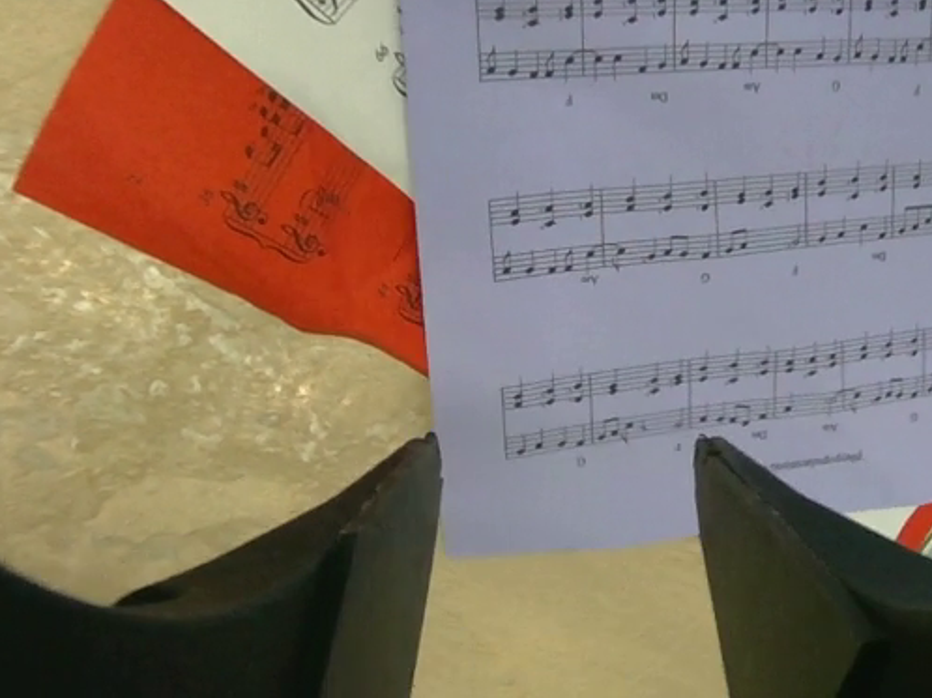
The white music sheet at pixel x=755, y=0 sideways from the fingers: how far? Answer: Right: 5.2 centimeters
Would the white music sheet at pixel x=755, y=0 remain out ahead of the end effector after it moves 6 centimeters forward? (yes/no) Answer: Yes
